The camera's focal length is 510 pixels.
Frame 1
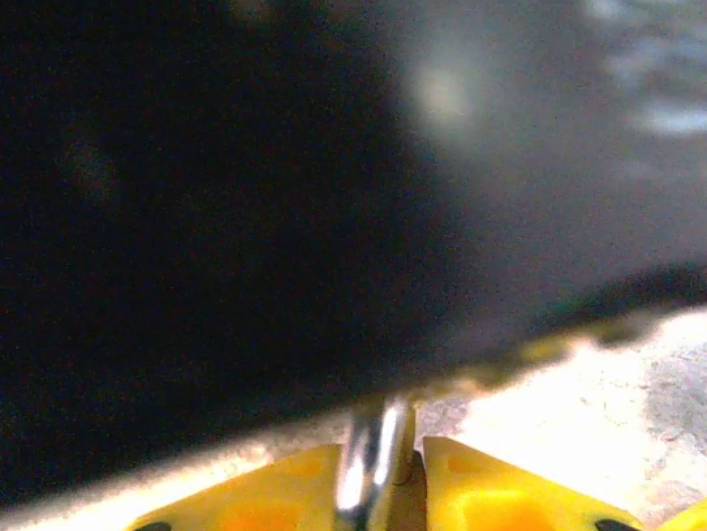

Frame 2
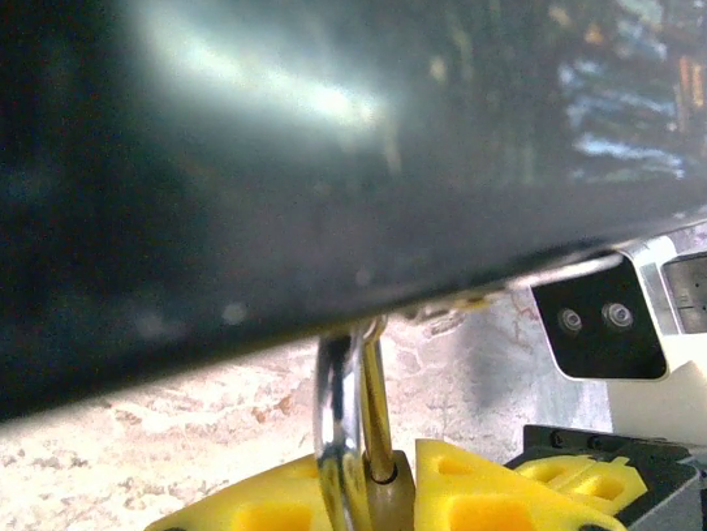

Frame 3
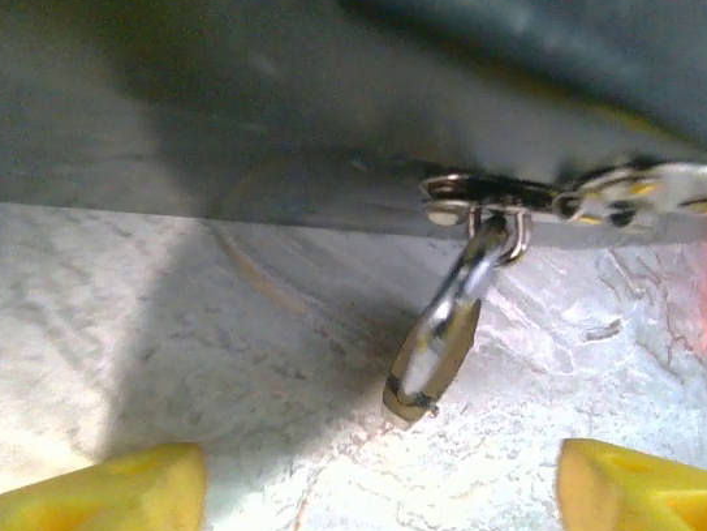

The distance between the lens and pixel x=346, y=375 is 12 centimeters.
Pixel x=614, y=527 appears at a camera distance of 7 centimeters.
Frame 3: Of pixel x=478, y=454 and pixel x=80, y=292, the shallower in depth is pixel x=80, y=292.
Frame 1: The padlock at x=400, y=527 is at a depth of 8 centimeters.
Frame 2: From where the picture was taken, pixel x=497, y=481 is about 7 centimeters away.
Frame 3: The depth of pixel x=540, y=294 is 16 centimeters.
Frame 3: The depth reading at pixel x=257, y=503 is 11 centimeters.
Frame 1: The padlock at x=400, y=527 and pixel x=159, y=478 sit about 4 centimeters from each other.
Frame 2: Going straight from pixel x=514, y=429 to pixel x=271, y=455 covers 13 centimeters.
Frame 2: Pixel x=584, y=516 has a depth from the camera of 6 centimeters.
